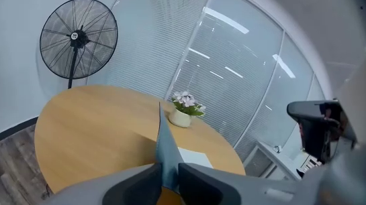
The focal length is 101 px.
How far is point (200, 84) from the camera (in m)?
1.04
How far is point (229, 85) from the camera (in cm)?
101.9
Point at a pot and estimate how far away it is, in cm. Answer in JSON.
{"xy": [183, 116], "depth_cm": 52.4}
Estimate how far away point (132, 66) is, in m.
1.02
